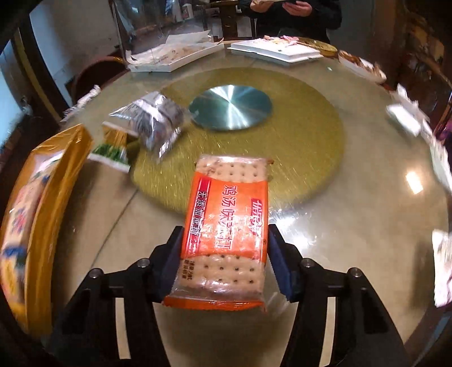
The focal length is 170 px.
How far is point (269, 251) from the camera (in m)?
0.099
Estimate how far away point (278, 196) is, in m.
0.149
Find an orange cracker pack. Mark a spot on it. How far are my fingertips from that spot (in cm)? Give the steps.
Where the fingertips would meet: pixel (226, 234), depth: about 12.9 cm
Orange cracker pack: pixel (223, 254), depth: about 9.4 cm
Forward = object depth - fingertip depth = 9.4 - 12.9 = -3.5 cm
Right of the fingertips: about -0.2 cm
Down from the fingertips: about 0.2 cm
Total distance = sqrt(forward^2 + right^2 + down^2) = sqrt((-3.5)^2 + (-0.2)^2 + 0.2^2) = 3.5 cm
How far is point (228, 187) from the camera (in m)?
0.117
